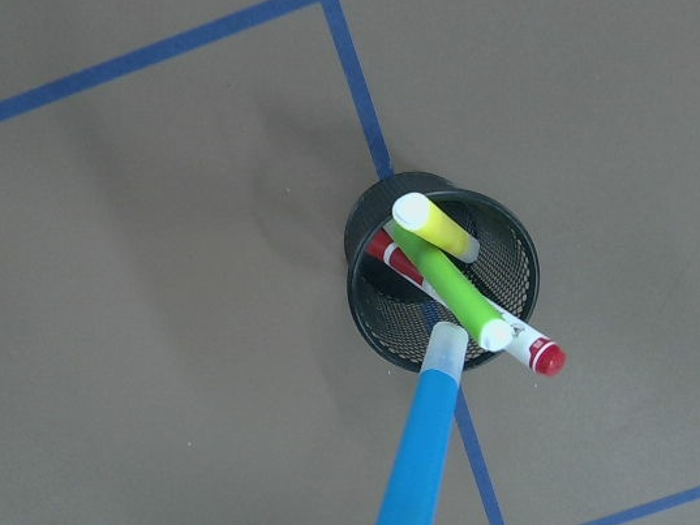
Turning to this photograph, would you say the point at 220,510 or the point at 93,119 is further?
the point at 220,510

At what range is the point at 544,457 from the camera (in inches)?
16.54

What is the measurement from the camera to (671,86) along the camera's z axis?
356 mm

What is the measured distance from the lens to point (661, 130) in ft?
1.19

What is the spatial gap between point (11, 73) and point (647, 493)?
1.621 ft

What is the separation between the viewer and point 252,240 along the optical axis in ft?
1.21

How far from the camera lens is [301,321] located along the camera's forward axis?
15.17 inches

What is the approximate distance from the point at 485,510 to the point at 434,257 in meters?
0.23

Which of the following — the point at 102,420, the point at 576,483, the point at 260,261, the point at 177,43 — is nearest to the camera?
the point at 177,43

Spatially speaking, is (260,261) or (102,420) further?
(102,420)

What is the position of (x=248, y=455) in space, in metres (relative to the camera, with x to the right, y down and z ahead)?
(-0.069, 0.131, 0.409)

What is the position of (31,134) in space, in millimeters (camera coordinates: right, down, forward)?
(-184, -74, 347)

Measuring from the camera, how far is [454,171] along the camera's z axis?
364 millimetres

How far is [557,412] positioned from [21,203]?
0.37 meters

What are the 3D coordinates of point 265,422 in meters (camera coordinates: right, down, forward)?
(-0.057, 0.107, 0.404)

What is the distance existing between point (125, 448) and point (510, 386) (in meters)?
0.26

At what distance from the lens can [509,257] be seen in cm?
30.5

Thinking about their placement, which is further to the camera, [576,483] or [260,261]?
[576,483]

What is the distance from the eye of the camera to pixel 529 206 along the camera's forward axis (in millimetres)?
372

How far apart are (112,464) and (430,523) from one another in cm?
30.5

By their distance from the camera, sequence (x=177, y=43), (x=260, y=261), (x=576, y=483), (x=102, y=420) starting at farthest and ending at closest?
(x=576, y=483) → (x=102, y=420) → (x=260, y=261) → (x=177, y=43)

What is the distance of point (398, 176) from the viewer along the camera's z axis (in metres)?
0.35

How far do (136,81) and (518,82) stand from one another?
0.718 ft
